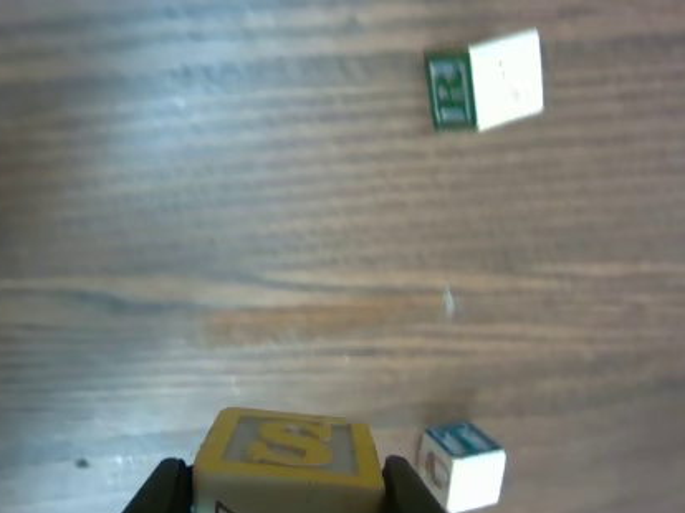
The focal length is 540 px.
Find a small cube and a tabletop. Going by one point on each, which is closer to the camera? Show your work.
Small cube: pixel (462, 467), depth ≈ 25.9 cm
Tabletop: pixel (68, 249), depth ≈ 20.2 cm
Comparison: 20.2 < 25.9
Closer: tabletop
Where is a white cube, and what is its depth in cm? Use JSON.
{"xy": [490, 81], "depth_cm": 20.1}
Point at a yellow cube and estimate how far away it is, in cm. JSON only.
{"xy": [287, 495], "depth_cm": 7.9}
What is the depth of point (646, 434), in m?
0.341
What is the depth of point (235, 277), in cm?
22.6
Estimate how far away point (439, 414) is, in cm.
28.3
